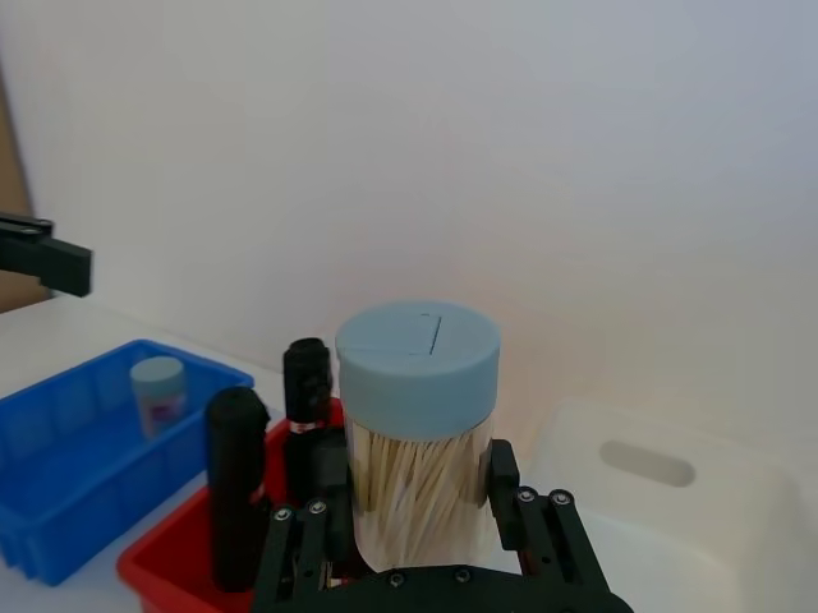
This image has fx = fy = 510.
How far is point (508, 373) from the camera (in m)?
0.526
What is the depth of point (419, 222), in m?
0.510
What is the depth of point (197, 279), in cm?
68.4
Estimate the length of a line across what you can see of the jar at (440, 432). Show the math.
True span ≈ 4.0 cm
Opposite edges: (348, 440), (491, 429)
Apparent span = sqrt((491 - 348)^2 + (440 - 429)^2) = 143 px
